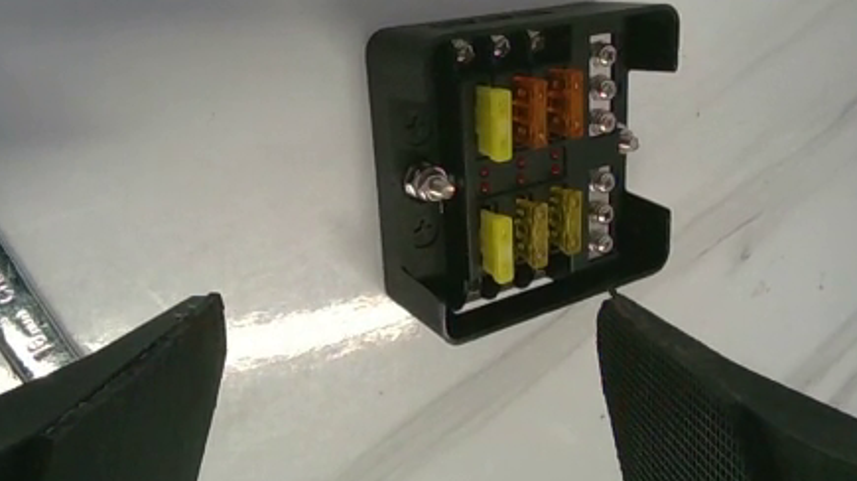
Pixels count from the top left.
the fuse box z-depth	0.22m
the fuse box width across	0.08m
